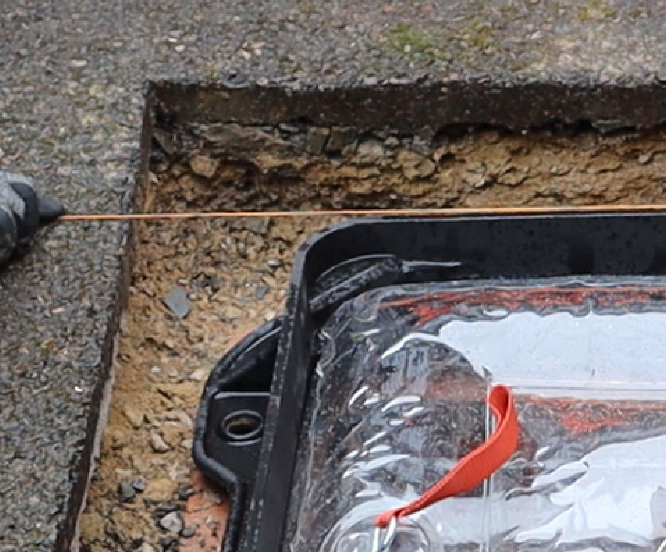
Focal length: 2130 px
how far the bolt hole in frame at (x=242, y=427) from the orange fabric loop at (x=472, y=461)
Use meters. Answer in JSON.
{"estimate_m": 0.31}
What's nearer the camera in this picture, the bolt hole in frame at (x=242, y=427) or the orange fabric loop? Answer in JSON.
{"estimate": "orange fabric loop"}
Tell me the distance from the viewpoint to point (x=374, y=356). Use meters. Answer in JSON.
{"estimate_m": 1.56}
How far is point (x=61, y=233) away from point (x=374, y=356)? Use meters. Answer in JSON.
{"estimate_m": 0.36}
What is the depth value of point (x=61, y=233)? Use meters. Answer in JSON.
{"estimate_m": 1.80}
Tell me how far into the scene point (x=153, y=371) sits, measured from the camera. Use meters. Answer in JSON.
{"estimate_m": 1.83}
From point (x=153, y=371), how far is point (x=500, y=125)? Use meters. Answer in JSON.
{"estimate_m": 0.40}
